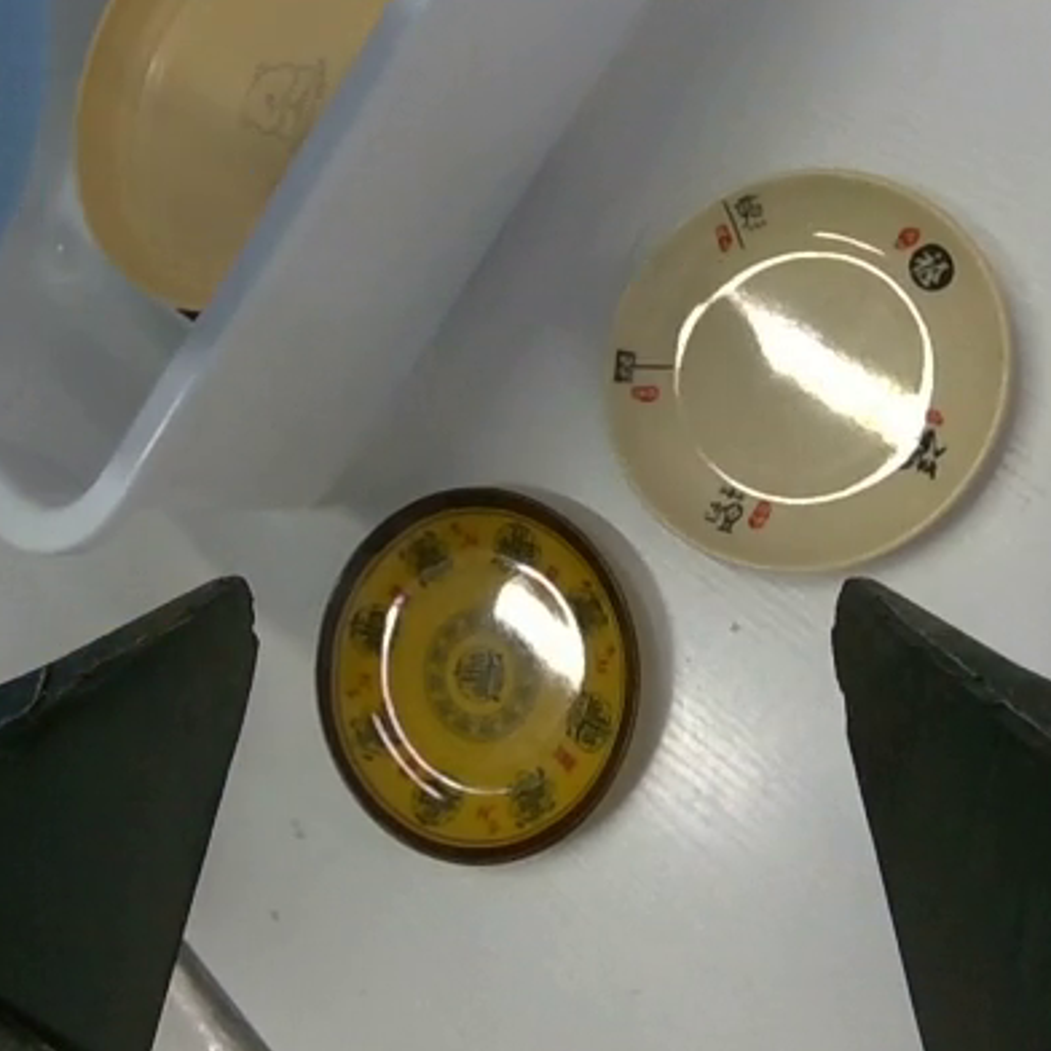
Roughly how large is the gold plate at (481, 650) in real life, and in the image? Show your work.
Physical size ~ 14.8 cm
Edges: (478, 491), (478, 861)
Size in the image = 861 - 491 = 370 px
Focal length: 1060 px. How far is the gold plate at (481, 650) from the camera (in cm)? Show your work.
Distance = focal length * physical size / size in the image = 1060 * 14.8 / 370 = 42.4 cm
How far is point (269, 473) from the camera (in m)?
0.42
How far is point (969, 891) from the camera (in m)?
0.10
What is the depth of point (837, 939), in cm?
37.0
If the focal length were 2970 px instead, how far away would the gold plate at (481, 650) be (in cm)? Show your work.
Distance = focal length * physical size / size in the image = 2970 * 14.8 / 370 = 118.8 cm
